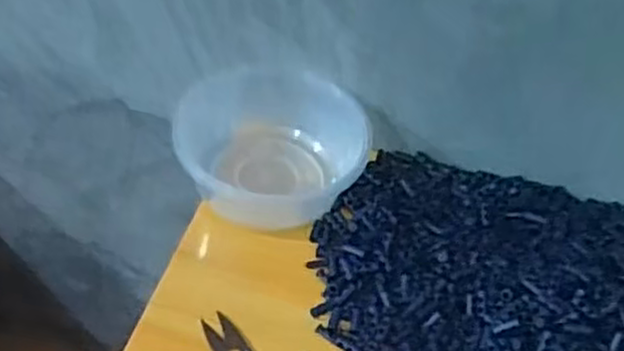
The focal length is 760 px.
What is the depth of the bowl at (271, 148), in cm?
58.1
